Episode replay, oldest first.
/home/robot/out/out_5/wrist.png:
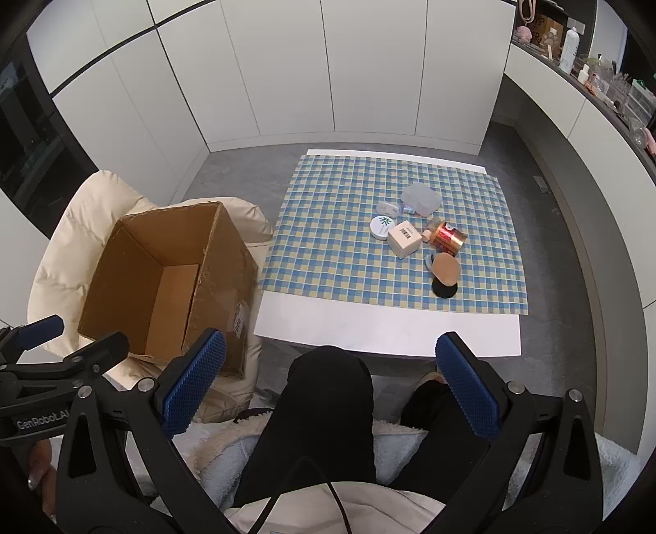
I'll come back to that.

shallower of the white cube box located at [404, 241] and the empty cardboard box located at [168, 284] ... the white cube box
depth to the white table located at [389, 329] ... 44.0 cm
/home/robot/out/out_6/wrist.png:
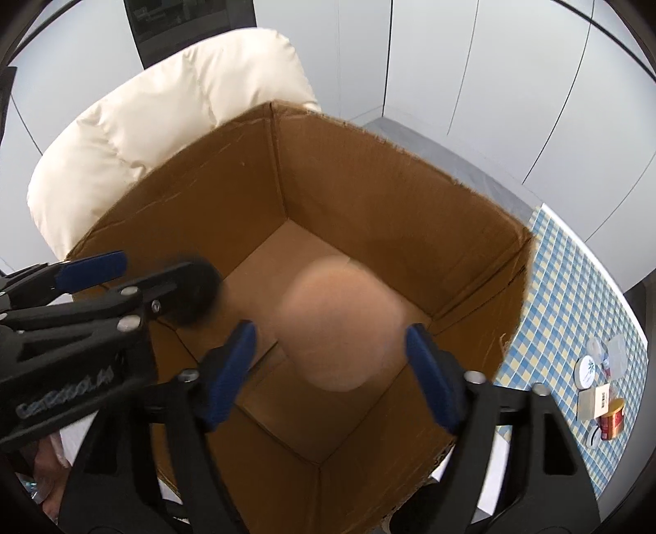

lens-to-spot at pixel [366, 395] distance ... 28.5 cm
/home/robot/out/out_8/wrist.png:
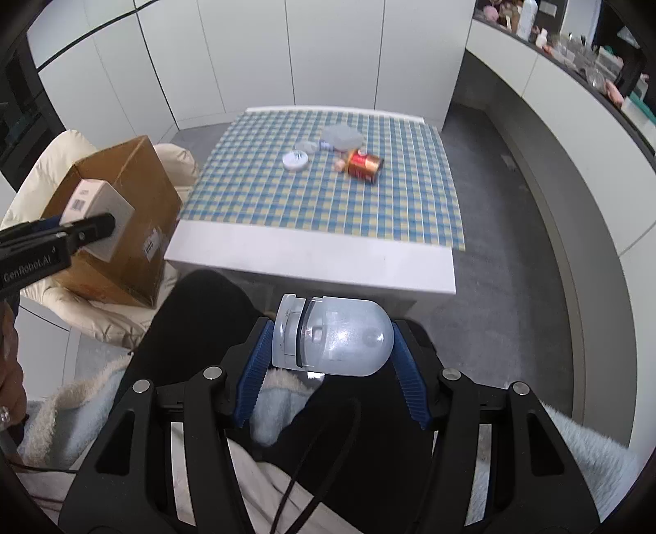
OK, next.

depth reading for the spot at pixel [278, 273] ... 40.6 cm
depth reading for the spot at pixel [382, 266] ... 41.0 cm
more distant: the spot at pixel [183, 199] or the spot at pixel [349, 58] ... the spot at pixel [349, 58]
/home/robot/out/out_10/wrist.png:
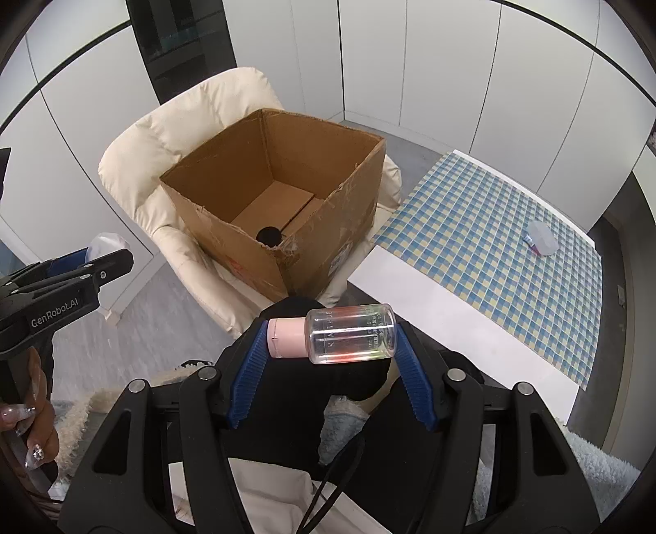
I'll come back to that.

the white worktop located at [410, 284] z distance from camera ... 42.4 cm
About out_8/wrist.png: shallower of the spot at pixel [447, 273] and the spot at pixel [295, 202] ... the spot at pixel [447, 273]
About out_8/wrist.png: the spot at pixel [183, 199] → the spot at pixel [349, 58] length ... 108.8 cm
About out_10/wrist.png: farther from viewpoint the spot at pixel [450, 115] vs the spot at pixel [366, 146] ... the spot at pixel [450, 115]
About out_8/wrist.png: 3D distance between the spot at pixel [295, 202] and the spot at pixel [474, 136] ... 151.7 cm
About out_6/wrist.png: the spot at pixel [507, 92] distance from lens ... 68.7 cm
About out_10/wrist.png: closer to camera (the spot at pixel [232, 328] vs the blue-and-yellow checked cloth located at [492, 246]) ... the spot at pixel [232, 328]
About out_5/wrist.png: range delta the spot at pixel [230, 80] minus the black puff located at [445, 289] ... 59.2 cm
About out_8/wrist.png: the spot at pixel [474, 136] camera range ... 133.4 cm
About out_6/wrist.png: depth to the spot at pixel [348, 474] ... 16.7 cm
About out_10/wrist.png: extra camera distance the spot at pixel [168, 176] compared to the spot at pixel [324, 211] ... 6.2 cm
